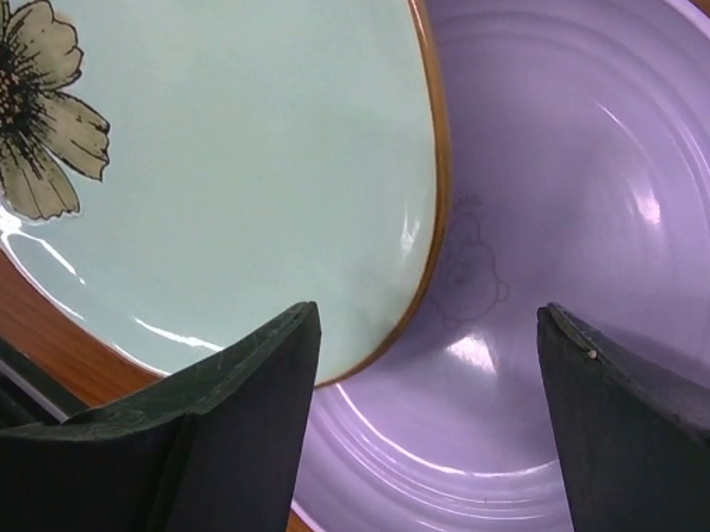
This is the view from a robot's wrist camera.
Compared with the pale green flower plate located at 209,132, is the lavender plate located at 630,188 further right or left in the photo?
1) left 2) right
=> 2
Does forward motion of 0.63 inches put the gripper's fingertips on the near side of the point level with the lavender plate located at 630,188?
1) No 2) Yes
=> 2
